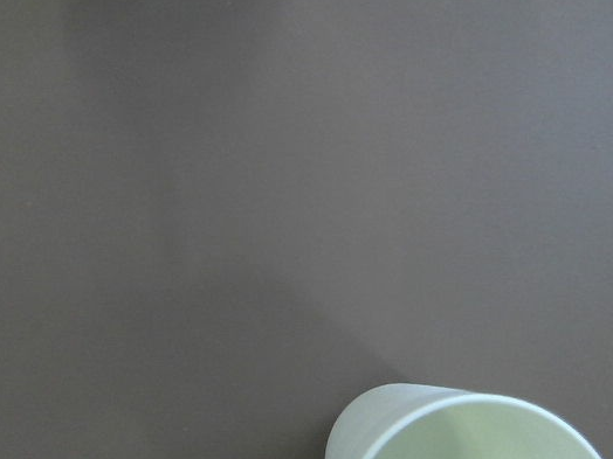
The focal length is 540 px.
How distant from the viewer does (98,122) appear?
0.688 ft

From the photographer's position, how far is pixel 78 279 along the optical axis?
204 mm

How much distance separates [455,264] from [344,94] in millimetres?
85

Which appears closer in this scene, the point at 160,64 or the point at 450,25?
the point at 160,64

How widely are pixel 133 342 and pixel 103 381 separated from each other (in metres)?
0.02

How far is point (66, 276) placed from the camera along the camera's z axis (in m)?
0.20

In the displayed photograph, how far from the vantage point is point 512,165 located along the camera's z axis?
0.24 m

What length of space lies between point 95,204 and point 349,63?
11.7 centimetres

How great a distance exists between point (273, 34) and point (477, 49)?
0.09m

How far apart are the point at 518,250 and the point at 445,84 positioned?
7.7 cm

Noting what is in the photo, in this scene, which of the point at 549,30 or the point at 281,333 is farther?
the point at 549,30

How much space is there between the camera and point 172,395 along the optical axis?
0.676 feet

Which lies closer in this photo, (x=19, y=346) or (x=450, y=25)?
(x=19, y=346)

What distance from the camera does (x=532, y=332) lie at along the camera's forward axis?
0.23 meters

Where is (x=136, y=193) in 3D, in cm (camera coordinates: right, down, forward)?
(-6.6, -1.4, 21.0)

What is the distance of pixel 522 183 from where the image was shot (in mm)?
236

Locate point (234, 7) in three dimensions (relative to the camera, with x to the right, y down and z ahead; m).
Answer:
(-0.029, -0.091, 0.222)

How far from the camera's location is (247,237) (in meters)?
0.21

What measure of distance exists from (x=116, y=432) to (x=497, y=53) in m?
0.22

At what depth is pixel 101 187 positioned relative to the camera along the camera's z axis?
20.8 cm

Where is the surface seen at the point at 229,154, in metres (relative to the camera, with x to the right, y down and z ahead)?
(-0.031, -0.030, 0.217)
